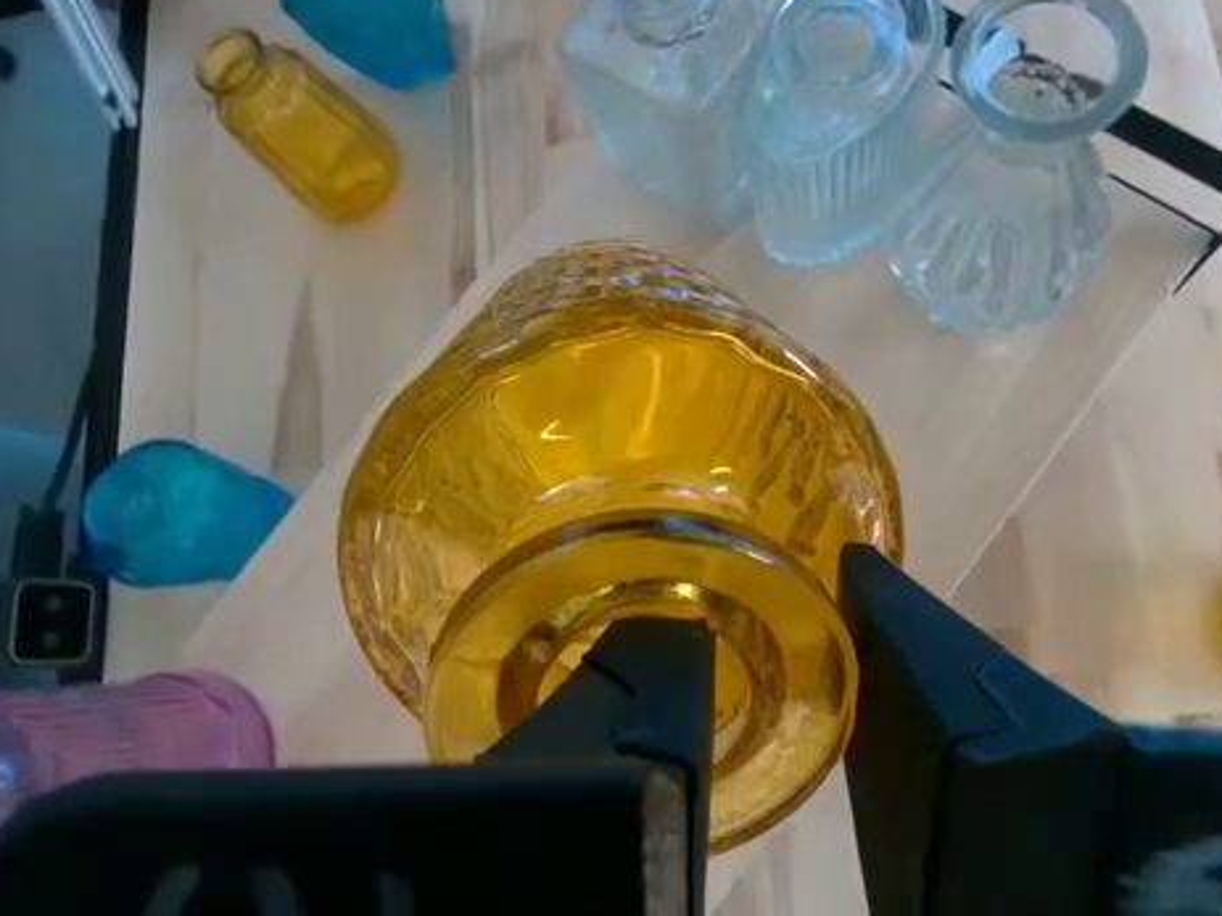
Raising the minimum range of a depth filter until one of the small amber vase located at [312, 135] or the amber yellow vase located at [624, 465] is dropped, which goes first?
the amber yellow vase
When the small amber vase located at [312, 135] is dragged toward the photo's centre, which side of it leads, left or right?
right
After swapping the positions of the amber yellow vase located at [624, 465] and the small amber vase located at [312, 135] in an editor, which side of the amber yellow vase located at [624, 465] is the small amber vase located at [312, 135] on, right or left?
right
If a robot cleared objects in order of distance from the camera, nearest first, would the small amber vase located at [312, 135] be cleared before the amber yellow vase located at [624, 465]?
no
